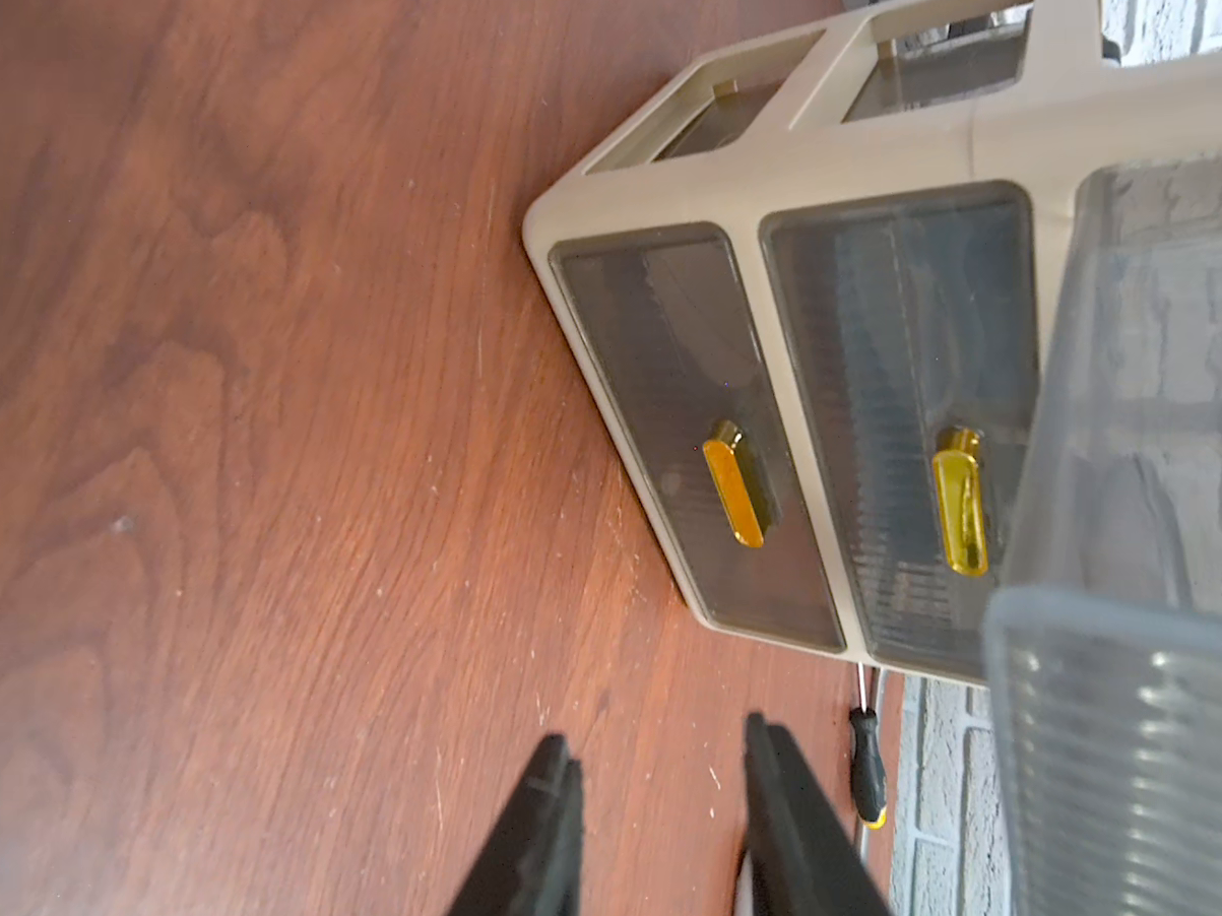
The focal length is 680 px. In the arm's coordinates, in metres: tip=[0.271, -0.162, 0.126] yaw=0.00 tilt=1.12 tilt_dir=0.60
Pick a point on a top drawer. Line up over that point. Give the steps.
Top drawer: pixel (655, 286)
Where the gripper would land: (232, 620)
Gap right in the picture ≈ 0.094 m
Gap up in the picture ≈ 0.079 m
Picture right, in the arm's axes = (cos(yaw), sin(yaw)) = (cos(0.00), sin(0.00)) = (1.000, 0.000)
Picture up, in the arm's axes = (-sin(yaw), cos(yaw)) = (0.000, 1.000)
Move = gap right * picture right + gap up * picture up = 0.094 * (1.000, 0.000) + 0.079 * (0.000, 1.000) = (0.094, 0.079) m
Target = tip + move = (0.271, -0.162) + (0.094, 0.079) = (0.365, -0.083) m
Distance to move = sqrt(0.094^2 + 0.079^2) = 0.123 m
Lined up before moving (within 0.02 m)? 0.123 >= 0.02, so no
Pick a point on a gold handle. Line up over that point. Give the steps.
Gold handle: pixel (960, 481)
Where the gripper would land: (232, 620)
Gap right in the picture ≈ 0.127 m
Gap up in the picture ≈ 0.024 m
Picture right, in the arm's axes = (cos(yaw), sin(yaw)) = (cos(0.00), sin(0.00)) = (1.000, 0.000)
Picture up, in the arm's axes = (-sin(yaw), cos(yaw)) = (0.000, 1.000)
Move = gap right * picture right + gap up * picture up = 0.127 * (1.000, 0.000) + 0.024 * (0.000, 1.000) = (0.127, 0.024) m
Target = tip + move = (0.271, -0.162) + (0.127, 0.024) = (0.398, -0.138) m
Distance to move = sqrt(0.127^2 + 0.024^2) = 0.129 m
Lined up before moving (within 0.02 m)? 0.129 >= 0.02, so no
